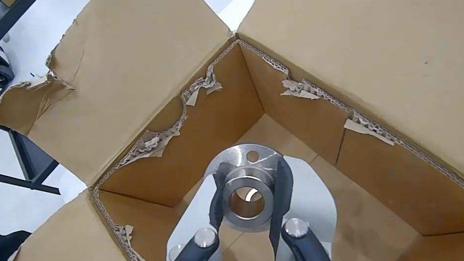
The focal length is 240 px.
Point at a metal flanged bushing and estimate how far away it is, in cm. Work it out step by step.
Pixel: (245, 169)
Edges: (233, 227), (246, 144)
Size in pixels = sqrt((246 - 233)^2 + (227 - 144)^2) = 84 px
True size: about 4.7 cm
Depth = focal length * true size / size in pixels = 240 * 4.7 / 84 = 13.4 cm
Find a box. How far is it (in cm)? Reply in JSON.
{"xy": [363, 65], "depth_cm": 19.7}
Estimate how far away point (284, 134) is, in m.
0.379
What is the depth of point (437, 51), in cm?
17.9
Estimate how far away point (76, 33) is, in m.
0.229
